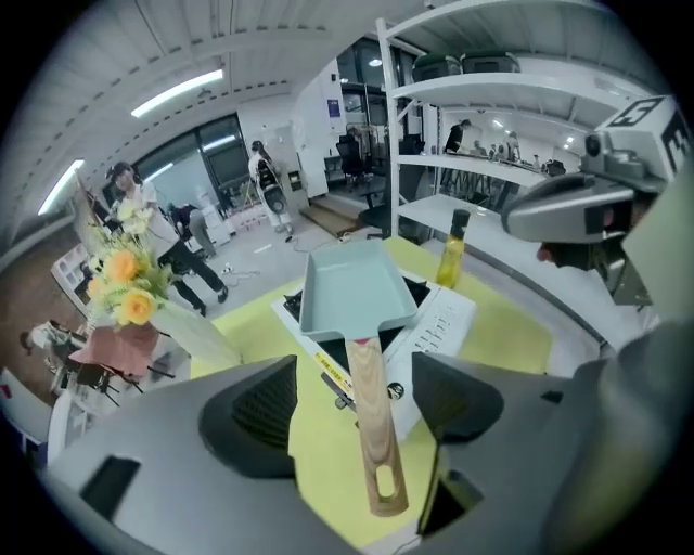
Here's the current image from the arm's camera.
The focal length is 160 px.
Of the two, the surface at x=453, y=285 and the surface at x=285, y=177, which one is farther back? the surface at x=285, y=177
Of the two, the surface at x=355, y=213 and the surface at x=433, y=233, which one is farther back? the surface at x=355, y=213
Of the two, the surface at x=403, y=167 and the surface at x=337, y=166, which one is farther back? the surface at x=337, y=166
